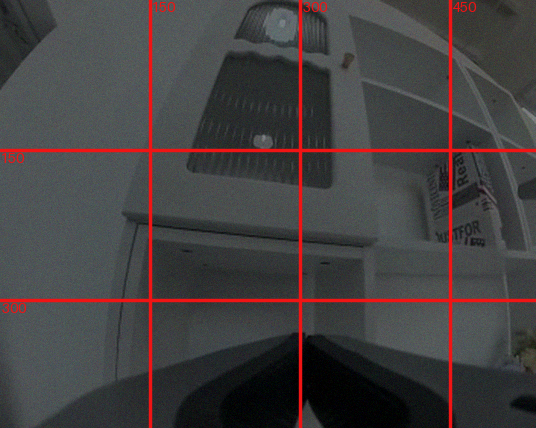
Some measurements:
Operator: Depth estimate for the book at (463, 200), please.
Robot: 41 centimeters
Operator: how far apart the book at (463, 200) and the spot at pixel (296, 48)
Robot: 49 centimeters
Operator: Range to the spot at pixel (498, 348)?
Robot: 43 centimeters
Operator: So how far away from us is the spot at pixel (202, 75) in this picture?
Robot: 33 centimeters
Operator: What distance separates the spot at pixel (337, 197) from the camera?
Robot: 27 centimeters
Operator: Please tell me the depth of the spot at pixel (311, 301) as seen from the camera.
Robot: 46 centimeters
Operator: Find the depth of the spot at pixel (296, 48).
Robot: 38 centimeters
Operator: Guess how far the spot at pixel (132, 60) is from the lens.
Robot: 68 centimeters
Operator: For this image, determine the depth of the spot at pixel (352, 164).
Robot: 29 centimeters
